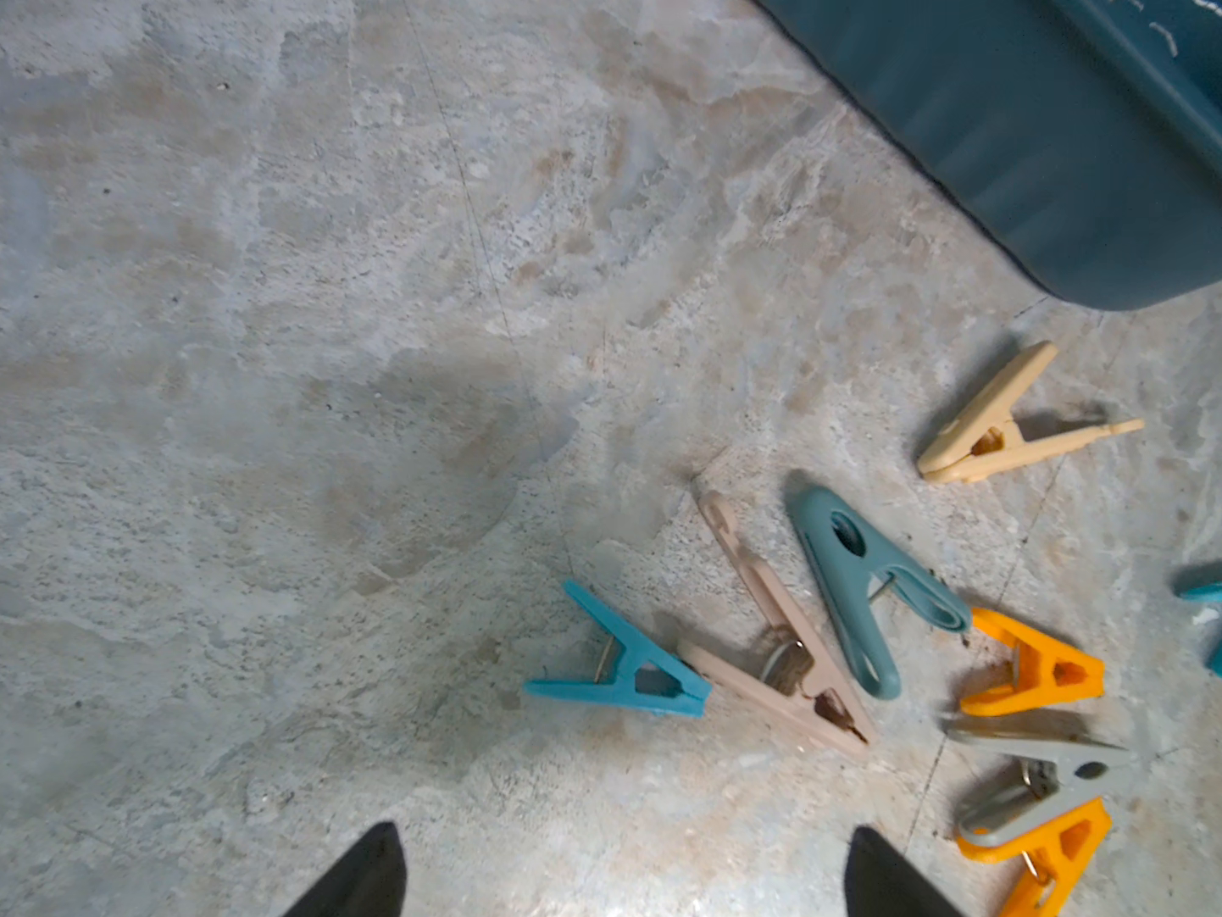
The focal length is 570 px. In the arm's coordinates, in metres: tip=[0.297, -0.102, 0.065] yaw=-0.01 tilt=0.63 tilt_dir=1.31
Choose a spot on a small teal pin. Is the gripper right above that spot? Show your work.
Small teal pin: pixel (624, 673)
Where the gripper would land: (585, 750)
Error right in the picture ≈ 0.009 m
Error up in the picture ≈ 0.020 m
Picture right, in the arm's axes = (cos(yaw), sin(yaw)) = (cos(-0.01), sin(-0.01)) = (1.000, -0.010)
Picture up, in the arm's axes = (-sin(yaw), cos(yaw)) = (0.010, 1.000)
Move = error right × picture right + error up × picture up = 0.009 × (1.000, -0.010) + 0.020 × (0.010, 1.000) = (0.009, 0.020) m
Target = tip + move = (0.297, -0.102) + (0.009, 0.020) = (0.306, -0.082) m
Distance to move = √(0.009² + 0.020²) = 0.022 m
Lined up (within 0.02 m)? 0.022 ≥ 0.02, so no
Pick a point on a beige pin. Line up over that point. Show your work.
Beige pin: pixel (786, 654)
Where the gripper would land: (585, 750)
Error right in the picture ≈ 0.057 m
Error up in the picture ≈ 0.023 m
Picture right, in the arm's axes = (cos(yaw), sin(yaw)) = (cos(-0.01), sin(-0.01)) = (1.000, -0.010)
Picture up, in the arm's axes = (-sin(yaw), cos(yaw)) = (0.010, 1.000)
Move = error right × picture right + error up × picture up = 0.057 × (1.000, -0.010) + 0.023 × (0.010, 1.000) = (0.057, 0.022) m
Target = tip + move = (0.297, -0.102) + (0.057, 0.022) = (0.354, -0.080) m
Distance to move = √(0.057² + 0.022²) = 0.061 m
Lined up already (within 0.02 m)? 0.061 ≥ 0.02, so no
